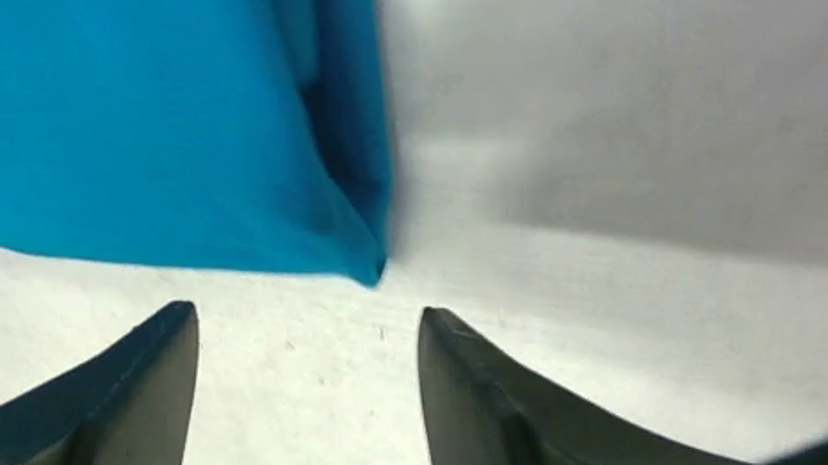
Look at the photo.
| sideways alignment to the blue fabric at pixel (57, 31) | left by 2.3 in |
| forward reach from fingertips to the blue fabric | 2.4 in |
